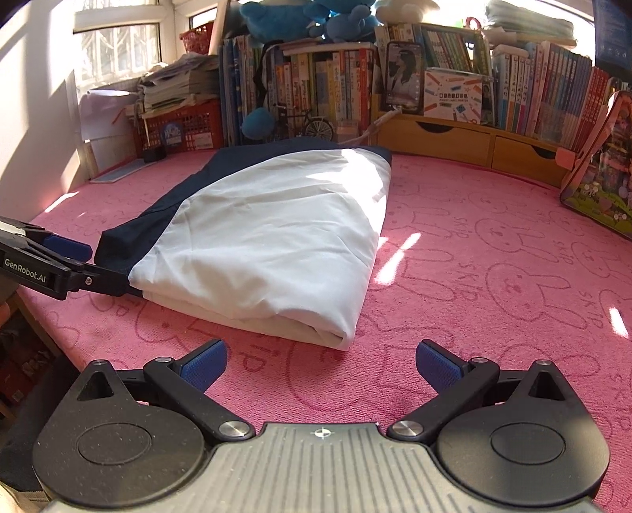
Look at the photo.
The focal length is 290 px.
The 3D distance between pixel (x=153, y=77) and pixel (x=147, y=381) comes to 33.5 inches.
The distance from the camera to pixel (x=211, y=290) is 7.3 inches.
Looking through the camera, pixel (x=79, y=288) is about 5.6 inches away.
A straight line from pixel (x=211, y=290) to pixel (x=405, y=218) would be 9.1 inches long.
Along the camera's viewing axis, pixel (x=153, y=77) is 22.5 inches out.
